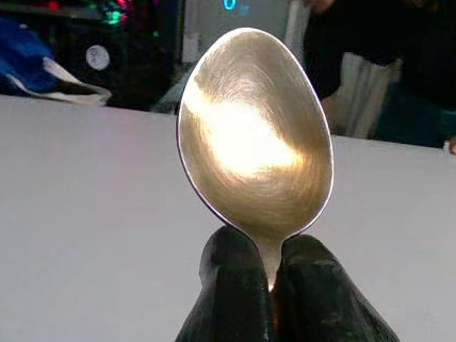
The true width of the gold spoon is 5.2 cm.
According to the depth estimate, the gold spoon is 12.3 cm from the camera.
